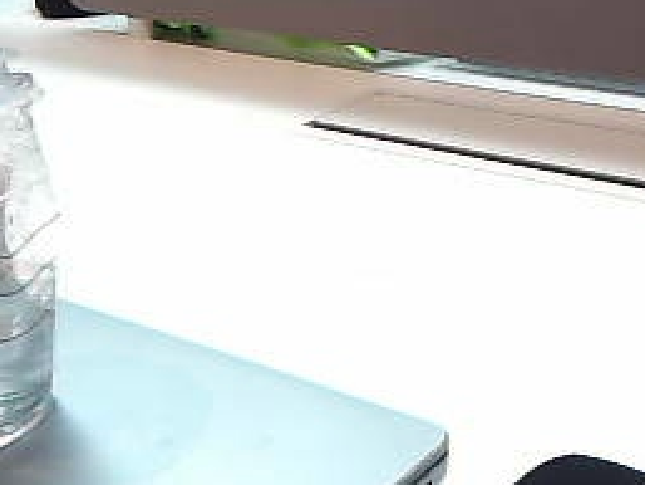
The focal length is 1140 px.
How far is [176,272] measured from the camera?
0.581m

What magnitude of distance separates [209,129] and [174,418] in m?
0.419

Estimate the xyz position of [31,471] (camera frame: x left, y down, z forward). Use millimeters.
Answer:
(98, 77, 381)

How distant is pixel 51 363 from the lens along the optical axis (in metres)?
0.412

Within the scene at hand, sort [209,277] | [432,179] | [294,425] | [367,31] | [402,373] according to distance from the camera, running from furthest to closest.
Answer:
[367,31] → [432,179] → [209,277] → [402,373] → [294,425]

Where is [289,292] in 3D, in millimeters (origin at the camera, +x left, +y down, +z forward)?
(16, 24, 550)

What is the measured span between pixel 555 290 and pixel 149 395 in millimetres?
210

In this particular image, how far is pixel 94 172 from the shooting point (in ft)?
2.397

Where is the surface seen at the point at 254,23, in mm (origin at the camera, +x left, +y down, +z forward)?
(57, -181, 976)

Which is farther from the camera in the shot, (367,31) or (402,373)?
(367,31)

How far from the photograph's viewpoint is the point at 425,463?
374mm

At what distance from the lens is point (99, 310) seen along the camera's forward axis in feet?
1.785

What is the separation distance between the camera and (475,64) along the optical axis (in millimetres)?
908

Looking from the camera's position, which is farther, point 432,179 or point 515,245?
point 432,179

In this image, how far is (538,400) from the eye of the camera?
443mm

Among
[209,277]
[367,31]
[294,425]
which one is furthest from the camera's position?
[367,31]

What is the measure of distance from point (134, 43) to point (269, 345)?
610mm

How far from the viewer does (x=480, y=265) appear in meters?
0.565

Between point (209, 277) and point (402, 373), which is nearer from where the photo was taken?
point (402, 373)

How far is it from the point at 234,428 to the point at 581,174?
13.58 inches

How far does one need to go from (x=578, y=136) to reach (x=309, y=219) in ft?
0.667

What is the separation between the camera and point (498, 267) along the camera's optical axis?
56.0 centimetres

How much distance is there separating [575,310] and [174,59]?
0.563 meters
